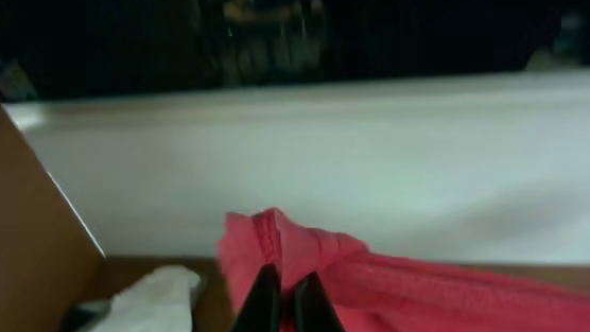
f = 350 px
Question: Find the depth of the crumpled white cloth at pixel (153, 307).
Options: 0.654 m | 0.176 m | 0.339 m | 1.259 m
Answer: 0.654 m

Question: Say the depth of the surface at (71, 289).
Options: 0.720 m | 0.350 m
Answer: 0.720 m

Question: Compute the depth of the surface at (411, 229) in camera coordinates.
Options: 0.676 m | 1.169 m
Answer: 0.676 m

Question: Estimate how far from the lens the brown wooden table at pixel (3, 223) is.
Options: 0.271 m | 0.567 m | 0.130 m
Answer: 0.567 m

